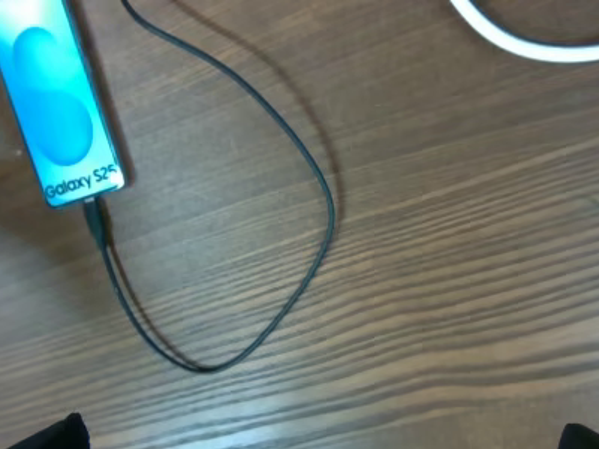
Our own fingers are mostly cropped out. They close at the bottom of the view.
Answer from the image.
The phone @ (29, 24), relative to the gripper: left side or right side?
left
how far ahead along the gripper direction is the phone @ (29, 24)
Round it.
0.30 meters
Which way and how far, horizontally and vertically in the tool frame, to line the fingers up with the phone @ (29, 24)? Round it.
left: 0.20 meters; up: 0.09 meters
